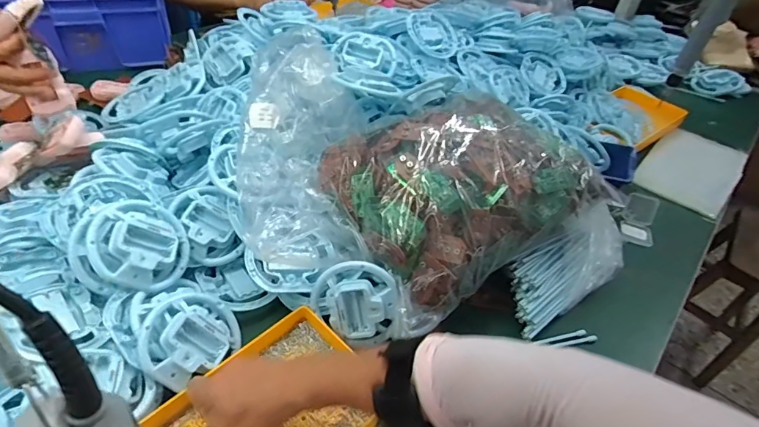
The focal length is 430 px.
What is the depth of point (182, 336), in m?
0.445
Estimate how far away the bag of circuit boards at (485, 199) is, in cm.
57.7
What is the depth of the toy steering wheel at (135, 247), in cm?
48.9
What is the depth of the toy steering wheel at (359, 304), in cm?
49.6
